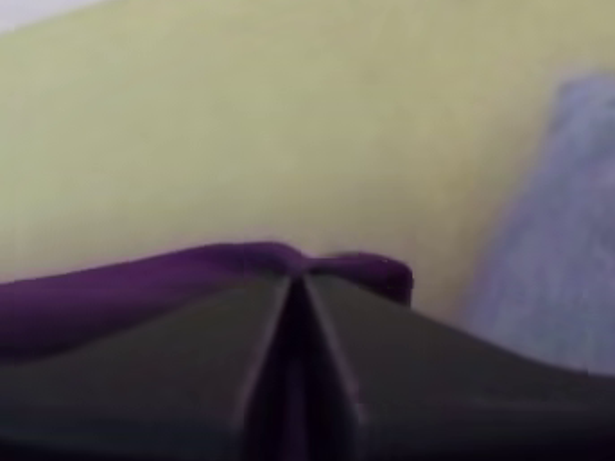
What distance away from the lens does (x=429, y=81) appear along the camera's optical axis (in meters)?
0.23

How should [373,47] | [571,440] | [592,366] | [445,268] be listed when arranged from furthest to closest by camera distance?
[373,47] → [445,268] → [592,366] → [571,440]

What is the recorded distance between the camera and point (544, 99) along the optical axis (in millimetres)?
213

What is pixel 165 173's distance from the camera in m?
0.25

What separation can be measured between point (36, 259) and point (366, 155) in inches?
5.84

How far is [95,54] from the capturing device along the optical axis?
0.28 meters

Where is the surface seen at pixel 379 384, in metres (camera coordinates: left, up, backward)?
(-0.006, -0.014, -0.052)

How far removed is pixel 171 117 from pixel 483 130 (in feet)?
0.42

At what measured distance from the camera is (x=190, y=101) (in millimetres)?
254

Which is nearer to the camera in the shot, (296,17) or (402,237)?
(402,237)

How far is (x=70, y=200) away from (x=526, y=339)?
194 mm

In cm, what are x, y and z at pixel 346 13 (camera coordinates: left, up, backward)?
(-1.7, 9.1, -24.7)

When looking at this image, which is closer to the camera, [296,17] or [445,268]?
[445,268]

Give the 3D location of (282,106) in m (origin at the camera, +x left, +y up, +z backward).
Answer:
(0.010, 0.049, -0.242)

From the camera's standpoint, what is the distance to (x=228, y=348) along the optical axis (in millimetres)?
65

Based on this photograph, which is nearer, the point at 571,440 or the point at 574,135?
the point at 571,440

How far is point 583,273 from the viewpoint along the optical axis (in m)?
0.15

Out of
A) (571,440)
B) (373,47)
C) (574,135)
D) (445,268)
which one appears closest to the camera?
(571,440)

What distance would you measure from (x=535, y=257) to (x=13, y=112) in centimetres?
25.2

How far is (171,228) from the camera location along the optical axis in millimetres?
239

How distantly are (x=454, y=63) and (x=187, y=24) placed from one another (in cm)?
12.4

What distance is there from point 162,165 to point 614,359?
18.5 cm

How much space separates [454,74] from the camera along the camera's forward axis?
0.23 meters
